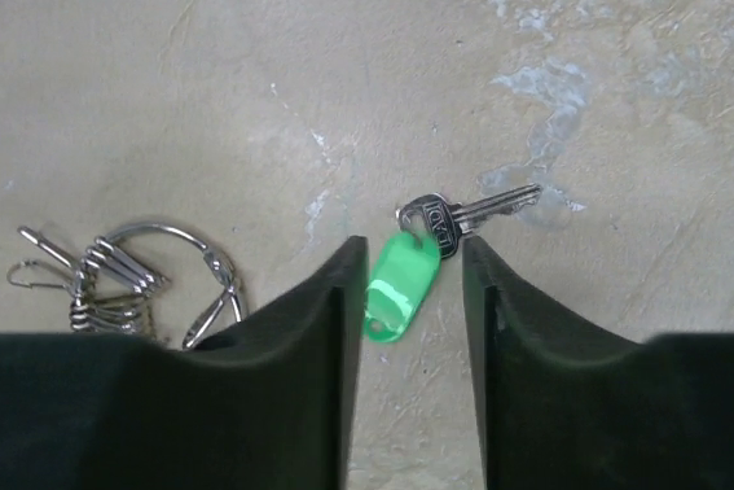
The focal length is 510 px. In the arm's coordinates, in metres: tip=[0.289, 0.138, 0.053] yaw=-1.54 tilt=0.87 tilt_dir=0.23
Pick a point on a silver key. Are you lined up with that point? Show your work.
Silver key: pixel (474, 210)
Going straight down, the gripper lands at: (441, 231)
Gap right in the picture ≈ 0.011 m
Gap up in the picture ≈ 0.008 m
Picture right, in the arm's axes = (cos(yaw), sin(yaw)) = (cos(-1.54), sin(-1.54)) = (0.031, -1.000)
Picture up, in the arm's axes = (-sin(yaw), cos(yaw)) = (1.000, 0.031)
Move = gap right * picture right + gap up * picture up = 0.011 * (0.031, -1.000) + 0.008 * (1.000, 0.031) = (0.008, -0.011) m
New position = tip + move = (0.289, 0.138) + (0.008, -0.011) = (0.297, 0.127) m
Length of the move = sqrt(0.008^2 + (-0.011)^2) = 0.014 m
Lined up (within 0.02 m)? 0.014 < 0.02, so yes
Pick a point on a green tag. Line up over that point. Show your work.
Green tag: pixel (399, 287)
Going straight down, the gripper lands at: (441, 231)
Gap right in the picture ≈ -0.016 m
Gap up in the picture ≈ -0.021 m
Picture right, in the arm's axes = (cos(yaw), sin(yaw)) = (cos(-1.54), sin(-1.54)) = (0.031, -1.000)
Picture up, in the arm's axes = (-sin(yaw), cos(yaw)) = (1.000, 0.031)
Move = gap right * picture right + gap up * picture up = -0.016 * (0.031, -1.000) + (-0.021) * (1.000, 0.031) = (-0.021, 0.015) m
New position = tip + move = (0.289, 0.138) + (-0.021, 0.015) = (0.268, 0.153) m
Length of the move = sqrt((-0.021)^2 + 0.015^2) = 0.026 m
Lined up to begin with (within 0.02 m)? 0.026 >= 0.02, so no
